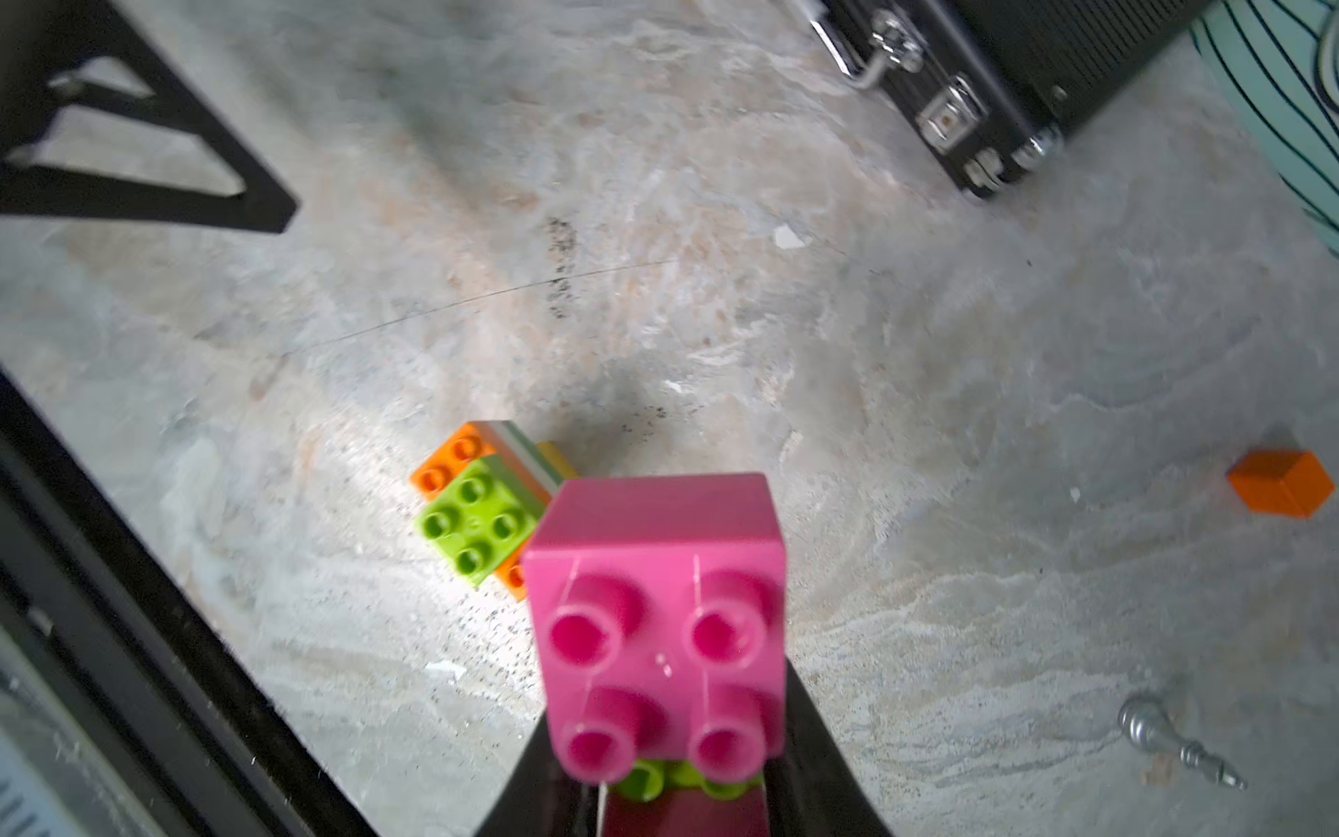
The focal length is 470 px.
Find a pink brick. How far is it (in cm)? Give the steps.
Location: (656, 616)
Edges: (534, 630), (785, 629)
Size in the image = √((785 - 534)² + (630 - 629)²) = 251 px
True size ≈ 3.1 cm
Depth = focal length × true size / size in the image = 470 × 3.1 / 251 = 5.8 cm
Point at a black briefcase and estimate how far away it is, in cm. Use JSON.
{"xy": [1014, 88], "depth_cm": 24.8}
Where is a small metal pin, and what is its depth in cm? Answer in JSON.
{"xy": [1167, 735], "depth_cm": 30.9}
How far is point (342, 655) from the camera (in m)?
0.27
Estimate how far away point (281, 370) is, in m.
0.27
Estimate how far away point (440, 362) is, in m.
0.28
